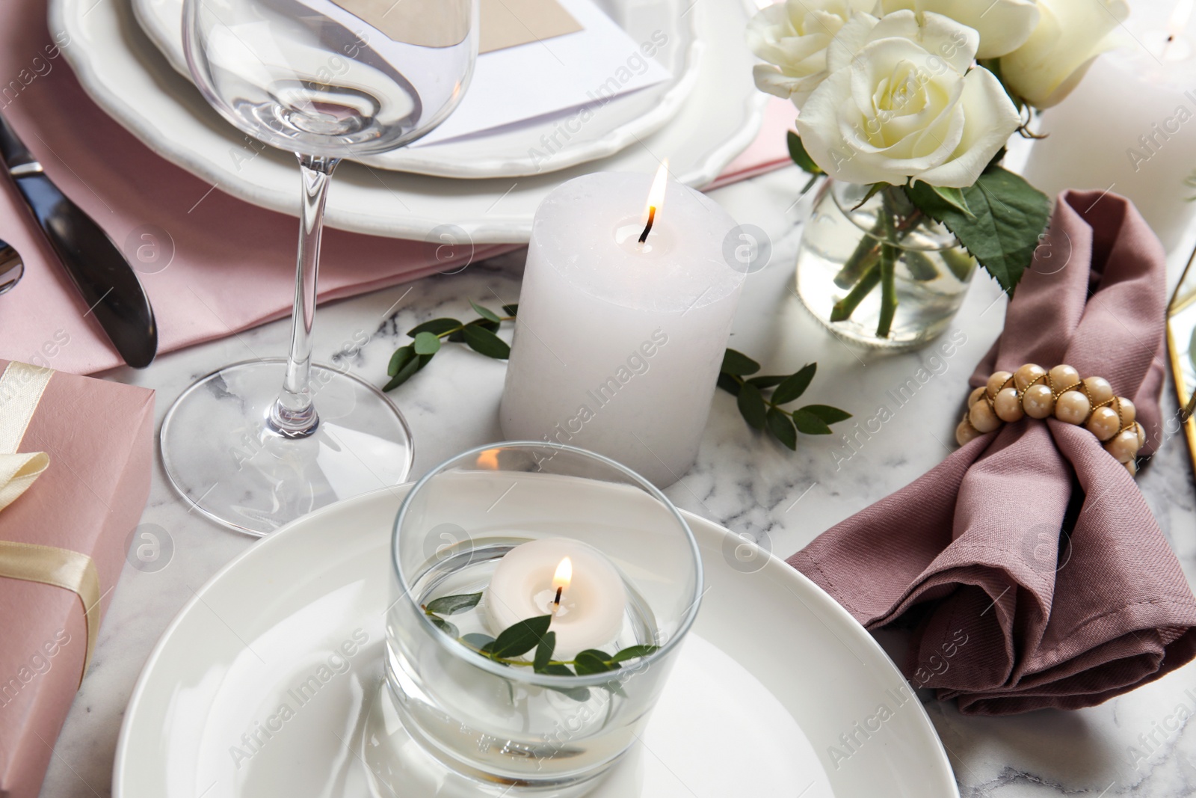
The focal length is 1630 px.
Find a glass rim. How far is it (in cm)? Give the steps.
Location: (529, 672)
Edges: (390, 550), (701, 598)
Apparent span = sqrt((701 - 390)^2 + (598 - 550)^2) = 315 px
Actual span ≈ 7.8 cm
Distance = focal length * actual span / apparent span = 1630 * 7.8 / 315 = 40.4 cm
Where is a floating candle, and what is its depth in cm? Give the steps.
Location: (565, 580)
Edges: (494, 576), (625, 610)
Apparent span = sqrt((625 - 494)^2 + (610 - 576)^2) = 135 px
Actual span ≈ 3.8 cm
Distance = focal length * actual span / apparent span = 1630 * 3.8 / 135 = 45.9 cm
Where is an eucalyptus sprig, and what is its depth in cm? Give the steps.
Location: (530, 642)
Edges: (424, 612), (649, 654)
Apparent span = sqrt((649 - 424)^2 + (654 - 612)^2) = 229 px
Actual span ≈ 6.0 cm
Distance = focal length * actual span / apparent span = 1630 * 6.0 / 229 = 42.7 cm
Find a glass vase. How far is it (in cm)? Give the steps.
Location: (880, 267)
Edges: (811, 219), (950, 317)
Apparent span = sqrt((950 - 811)^2 + (317 - 219)^2) = 170 px
Actual span ≈ 6.4 cm
Distance = focal length * actual span / apparent span = 1630 * 6.4 / 170 = 61.4 cm
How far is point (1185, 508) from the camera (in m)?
0.58
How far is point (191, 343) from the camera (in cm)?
56.5
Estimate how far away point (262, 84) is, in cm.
45.3
